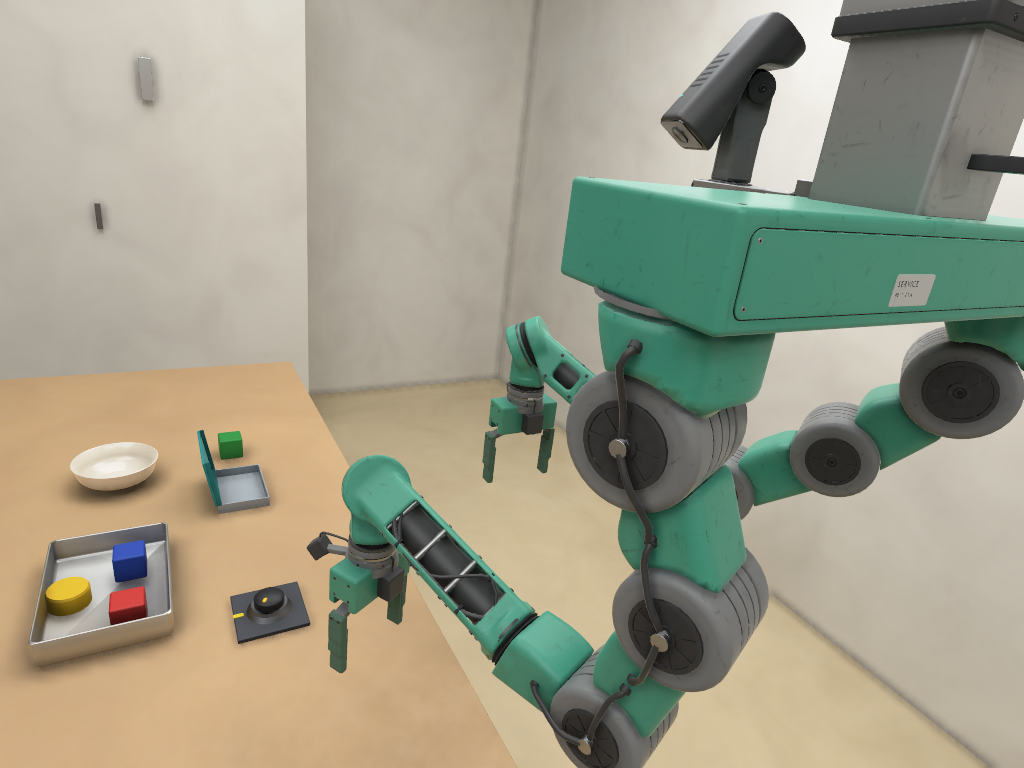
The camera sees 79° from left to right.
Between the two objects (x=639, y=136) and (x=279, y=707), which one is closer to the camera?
(x=279, y=707)

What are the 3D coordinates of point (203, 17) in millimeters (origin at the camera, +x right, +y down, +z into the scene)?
(-1201, -1426, 2433)

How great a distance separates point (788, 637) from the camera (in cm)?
226.0

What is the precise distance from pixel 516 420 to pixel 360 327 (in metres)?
2.885

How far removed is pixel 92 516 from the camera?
4.039 feet

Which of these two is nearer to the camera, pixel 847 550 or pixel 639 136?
pixel 847 550

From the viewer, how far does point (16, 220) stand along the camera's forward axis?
94.08 inches

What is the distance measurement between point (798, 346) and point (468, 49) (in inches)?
97.14

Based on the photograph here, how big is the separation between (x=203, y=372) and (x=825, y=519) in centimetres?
217.3

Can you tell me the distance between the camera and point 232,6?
2463mm

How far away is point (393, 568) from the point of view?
2.703 feet

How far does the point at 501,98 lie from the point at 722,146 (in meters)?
3.297

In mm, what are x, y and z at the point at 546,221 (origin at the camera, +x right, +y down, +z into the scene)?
(203, -957, 3680)

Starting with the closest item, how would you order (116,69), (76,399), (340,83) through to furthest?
(76,399)
(116,69)
(340,83)

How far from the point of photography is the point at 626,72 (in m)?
2.966

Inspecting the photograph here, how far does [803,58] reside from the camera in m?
2.168

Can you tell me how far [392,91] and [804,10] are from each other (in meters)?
2.077

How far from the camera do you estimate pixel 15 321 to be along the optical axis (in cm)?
250.4

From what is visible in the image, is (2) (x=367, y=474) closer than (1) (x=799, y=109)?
Yes

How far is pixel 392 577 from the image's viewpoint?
81.3cm

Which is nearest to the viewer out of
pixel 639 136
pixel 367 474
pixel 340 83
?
pixel 367 474

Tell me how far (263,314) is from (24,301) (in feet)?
2.942

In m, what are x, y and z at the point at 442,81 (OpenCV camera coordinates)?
(-0.387, -1.684, 3.480)
